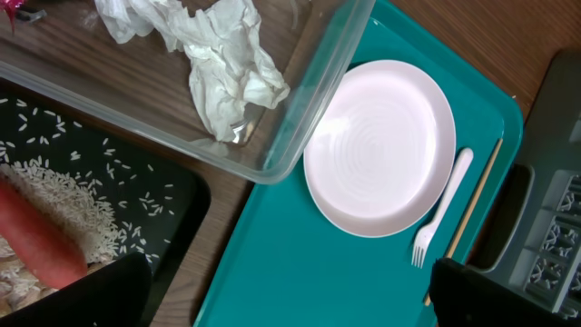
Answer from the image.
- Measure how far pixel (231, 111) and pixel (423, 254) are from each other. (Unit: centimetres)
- Close to 29 cm.
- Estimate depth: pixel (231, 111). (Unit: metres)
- 0.26 m from the camera.
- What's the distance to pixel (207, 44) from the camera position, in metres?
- I'd say 0.24 m.
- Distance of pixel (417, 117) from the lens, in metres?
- About 0.33 m.
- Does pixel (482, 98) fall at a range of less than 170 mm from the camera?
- No
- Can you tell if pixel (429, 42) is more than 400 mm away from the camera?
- No
